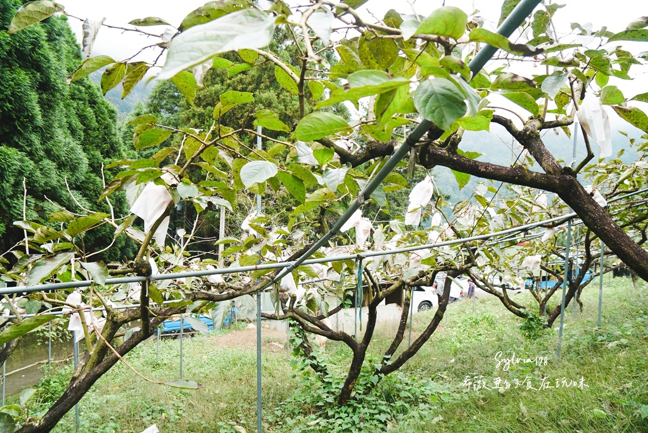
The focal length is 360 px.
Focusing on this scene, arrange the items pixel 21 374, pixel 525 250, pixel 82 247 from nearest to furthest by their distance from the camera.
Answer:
pixel 82 247 < pixel 525 250 < pixel 21 374

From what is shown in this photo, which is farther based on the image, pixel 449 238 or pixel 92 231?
pixel 92 231

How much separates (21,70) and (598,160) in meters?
6.21

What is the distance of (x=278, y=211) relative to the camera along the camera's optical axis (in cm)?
698

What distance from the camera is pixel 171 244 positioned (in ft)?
10.0

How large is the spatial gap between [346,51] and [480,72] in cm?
32

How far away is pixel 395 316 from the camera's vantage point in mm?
6160

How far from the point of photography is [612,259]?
5598 millimetres

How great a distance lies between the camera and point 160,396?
332 cm

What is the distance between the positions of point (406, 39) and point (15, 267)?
1.02m

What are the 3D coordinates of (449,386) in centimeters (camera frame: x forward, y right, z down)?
(275, 95, 129)

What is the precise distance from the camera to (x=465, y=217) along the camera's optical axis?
5.87 ft

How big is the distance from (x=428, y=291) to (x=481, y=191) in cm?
784

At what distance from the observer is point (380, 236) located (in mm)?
1328

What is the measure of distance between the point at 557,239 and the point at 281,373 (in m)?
3.15

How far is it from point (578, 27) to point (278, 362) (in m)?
4.24

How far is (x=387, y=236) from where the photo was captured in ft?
7.59

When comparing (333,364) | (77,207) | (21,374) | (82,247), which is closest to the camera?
(82,247)

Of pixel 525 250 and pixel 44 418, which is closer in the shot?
pixel 44 418

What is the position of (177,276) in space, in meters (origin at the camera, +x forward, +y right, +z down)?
(0.76, -0.31, 0.13)

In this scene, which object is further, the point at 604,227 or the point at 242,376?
the point at 242,376

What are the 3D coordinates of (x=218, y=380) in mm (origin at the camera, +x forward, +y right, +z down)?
(3732, -1088, 1694)

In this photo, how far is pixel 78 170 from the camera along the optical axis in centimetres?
602
